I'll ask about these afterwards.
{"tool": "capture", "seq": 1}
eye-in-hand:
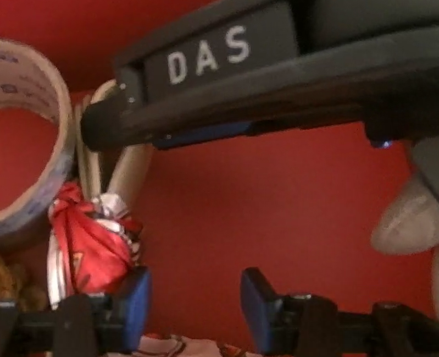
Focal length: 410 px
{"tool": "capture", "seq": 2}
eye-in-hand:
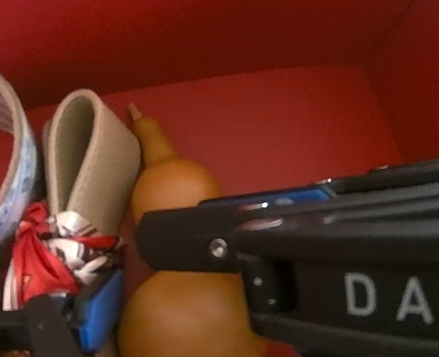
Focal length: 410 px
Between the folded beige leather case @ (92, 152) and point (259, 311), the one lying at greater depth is the folded beige leather case @ (92, 152).
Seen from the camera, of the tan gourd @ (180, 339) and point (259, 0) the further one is point (259, 0).
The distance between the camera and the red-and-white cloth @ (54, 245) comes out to thirteen centimetres.
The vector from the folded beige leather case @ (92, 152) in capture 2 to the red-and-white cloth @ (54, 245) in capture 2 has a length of four centimetres.
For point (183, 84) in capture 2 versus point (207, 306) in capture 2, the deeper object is point (183, 84) in capture 2.
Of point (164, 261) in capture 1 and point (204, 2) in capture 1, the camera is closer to point (204, 2) in capture 1.
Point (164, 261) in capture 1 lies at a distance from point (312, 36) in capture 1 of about fourteen centimetres.
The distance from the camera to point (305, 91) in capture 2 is twenty-three centimetres.
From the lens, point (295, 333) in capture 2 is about seven centimetres away.
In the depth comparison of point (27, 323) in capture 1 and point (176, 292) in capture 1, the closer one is point (27, 323) in capture 1.
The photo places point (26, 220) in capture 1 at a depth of fourteen centimetres.
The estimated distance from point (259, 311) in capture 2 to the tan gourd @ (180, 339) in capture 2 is five centimetres.
